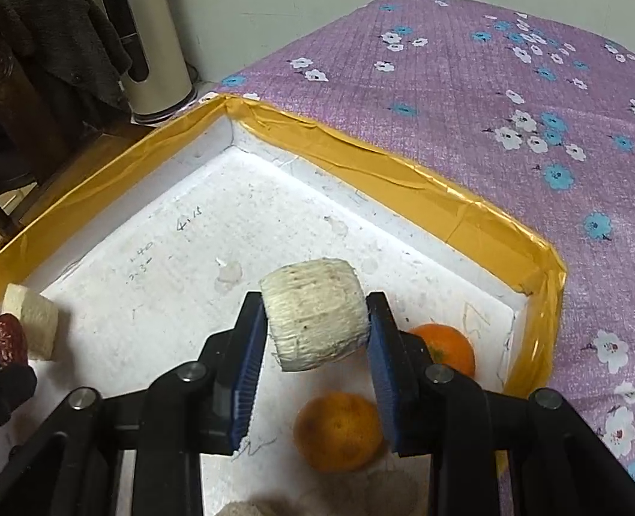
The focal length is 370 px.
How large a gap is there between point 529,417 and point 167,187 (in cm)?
21.9

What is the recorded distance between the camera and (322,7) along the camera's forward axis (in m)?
1.153

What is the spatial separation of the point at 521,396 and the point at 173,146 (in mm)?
217

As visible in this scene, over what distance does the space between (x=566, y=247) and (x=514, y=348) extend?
8.2 centimetres

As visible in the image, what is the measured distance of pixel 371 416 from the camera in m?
0.119

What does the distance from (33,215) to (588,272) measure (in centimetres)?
90.9

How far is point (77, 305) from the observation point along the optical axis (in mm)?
172

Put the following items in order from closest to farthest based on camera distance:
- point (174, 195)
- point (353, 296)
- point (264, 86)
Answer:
point (353, 296) → point (174, 195) → point (264, 86)

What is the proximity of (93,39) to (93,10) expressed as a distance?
8.1 centimetres

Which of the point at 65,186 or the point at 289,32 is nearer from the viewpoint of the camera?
the point at 65,186

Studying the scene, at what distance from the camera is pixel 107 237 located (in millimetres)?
197

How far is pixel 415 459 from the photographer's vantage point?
0.417ft

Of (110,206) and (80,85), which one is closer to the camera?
(110,206)

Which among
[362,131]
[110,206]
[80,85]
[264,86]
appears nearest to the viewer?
[110,206]

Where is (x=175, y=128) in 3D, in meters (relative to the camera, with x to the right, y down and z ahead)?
(-0.084, -0.075, 0.197)

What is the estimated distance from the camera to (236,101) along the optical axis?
8.14 inches

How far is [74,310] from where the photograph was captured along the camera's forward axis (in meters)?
0.170

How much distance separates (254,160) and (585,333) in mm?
217

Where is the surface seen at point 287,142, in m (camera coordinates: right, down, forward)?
(-0.017, -0.067, 0.206)

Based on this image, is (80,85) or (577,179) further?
(80,85)

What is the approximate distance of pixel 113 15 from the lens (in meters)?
1.137

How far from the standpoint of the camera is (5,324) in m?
0.120

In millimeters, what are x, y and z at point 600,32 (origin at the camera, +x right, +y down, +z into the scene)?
(851, -626, 692)
